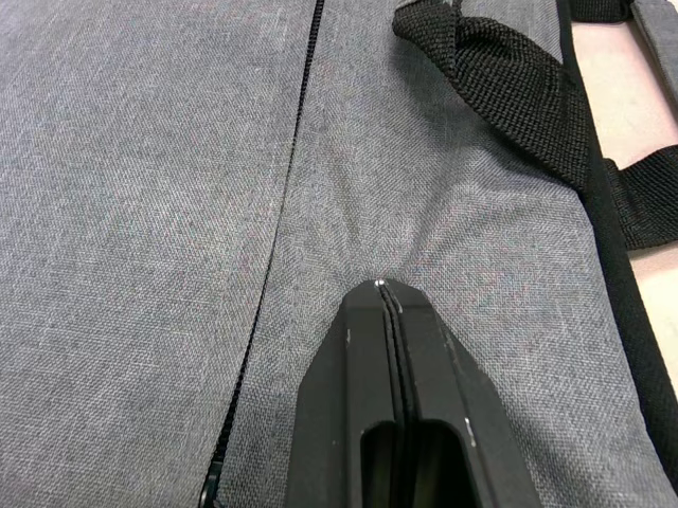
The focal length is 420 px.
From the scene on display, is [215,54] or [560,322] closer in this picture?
[560,322]

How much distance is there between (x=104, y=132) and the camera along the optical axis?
0.12 m

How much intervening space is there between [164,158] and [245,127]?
0.02m

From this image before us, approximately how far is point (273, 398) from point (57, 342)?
0.05m

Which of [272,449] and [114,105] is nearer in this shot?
[272,449]

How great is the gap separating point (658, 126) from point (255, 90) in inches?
5.05

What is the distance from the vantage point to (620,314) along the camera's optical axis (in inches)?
3.70

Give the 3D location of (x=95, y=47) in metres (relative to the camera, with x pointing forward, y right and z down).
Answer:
(0.135, -0.080, -0.068)

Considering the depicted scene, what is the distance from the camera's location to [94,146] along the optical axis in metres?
0.12

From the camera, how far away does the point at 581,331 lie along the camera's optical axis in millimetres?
88

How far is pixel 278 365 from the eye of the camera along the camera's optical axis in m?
0.09

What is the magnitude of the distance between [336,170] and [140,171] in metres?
0.05

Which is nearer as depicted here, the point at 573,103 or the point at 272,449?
the point at 272,449

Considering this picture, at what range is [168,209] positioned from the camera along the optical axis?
107mm

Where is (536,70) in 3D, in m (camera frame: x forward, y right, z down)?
(0.112, 0.054, -0.050)

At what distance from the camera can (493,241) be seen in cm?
10.1

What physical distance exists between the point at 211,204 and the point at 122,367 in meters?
0.04

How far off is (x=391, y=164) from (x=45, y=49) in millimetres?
121

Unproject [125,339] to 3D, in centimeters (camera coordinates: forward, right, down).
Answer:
(9.1, -4.7, 1.8)

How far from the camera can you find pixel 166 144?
0.12 metres

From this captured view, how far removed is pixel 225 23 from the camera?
5.25 inches
